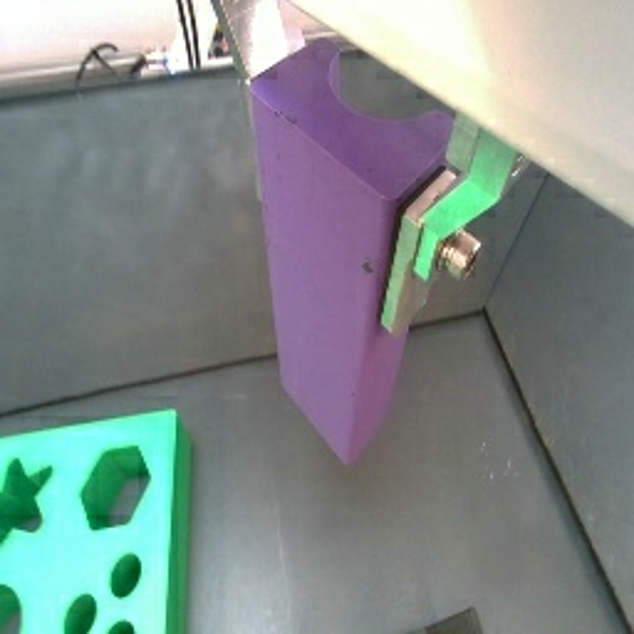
### Tell me the distance between the camera and the surface at (555, 323).
362 mm

### Say whether the surface at (442, 560) is located less than 700 mm from the camera that shot this.
yes

### Okay, the surface at (573, 174) versus the surface at (350, 555): which one's closer to the camera?
the surface at (573, 174)

